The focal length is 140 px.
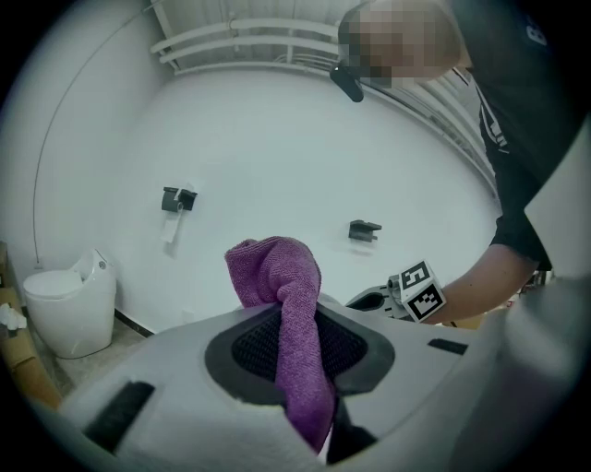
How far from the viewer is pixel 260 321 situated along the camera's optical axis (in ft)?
0.249

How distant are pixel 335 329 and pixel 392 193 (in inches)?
43.64

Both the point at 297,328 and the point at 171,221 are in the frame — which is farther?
the point at 171,221

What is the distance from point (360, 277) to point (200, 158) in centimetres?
127.5

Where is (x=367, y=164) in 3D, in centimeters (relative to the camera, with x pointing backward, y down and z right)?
(-85.4, -50.1, 50.9)

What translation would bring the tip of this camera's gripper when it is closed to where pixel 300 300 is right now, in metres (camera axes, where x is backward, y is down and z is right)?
(0.019, -0.008, -0.004)

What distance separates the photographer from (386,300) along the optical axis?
0.236m

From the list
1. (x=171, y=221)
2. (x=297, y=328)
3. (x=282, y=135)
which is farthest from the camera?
(x=282, y=135)

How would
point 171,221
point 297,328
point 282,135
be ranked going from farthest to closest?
point 282,135 > point 171,221 > point 297,328

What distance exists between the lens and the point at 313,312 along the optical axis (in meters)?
0.089

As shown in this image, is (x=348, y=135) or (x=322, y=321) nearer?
(x=322, y=321)

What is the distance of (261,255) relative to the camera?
0.114 m

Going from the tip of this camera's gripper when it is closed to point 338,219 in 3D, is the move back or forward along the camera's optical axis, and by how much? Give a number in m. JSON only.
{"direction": "forward", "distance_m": 0.693}

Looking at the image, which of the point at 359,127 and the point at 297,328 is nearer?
the point at 297,328

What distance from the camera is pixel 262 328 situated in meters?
0.075

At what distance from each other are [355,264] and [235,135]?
114.0cm

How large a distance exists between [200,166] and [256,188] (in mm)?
412

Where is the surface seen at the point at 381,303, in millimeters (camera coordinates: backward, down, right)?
(-244, 141, 180)

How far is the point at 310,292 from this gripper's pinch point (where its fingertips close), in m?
0.019

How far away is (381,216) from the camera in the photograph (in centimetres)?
84.0

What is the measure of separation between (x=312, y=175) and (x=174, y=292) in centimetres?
113.0

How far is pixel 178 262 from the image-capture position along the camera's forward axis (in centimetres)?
69.2

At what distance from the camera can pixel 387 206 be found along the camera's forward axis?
2.792 ft

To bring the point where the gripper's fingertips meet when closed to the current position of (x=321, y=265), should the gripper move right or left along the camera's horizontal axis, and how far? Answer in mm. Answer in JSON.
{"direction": "right", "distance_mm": 148}

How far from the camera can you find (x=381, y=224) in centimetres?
83.6

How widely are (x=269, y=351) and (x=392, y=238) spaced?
103.2 centimetres

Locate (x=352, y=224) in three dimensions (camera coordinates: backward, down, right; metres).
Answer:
(-0.783, -0.066, 0.340)
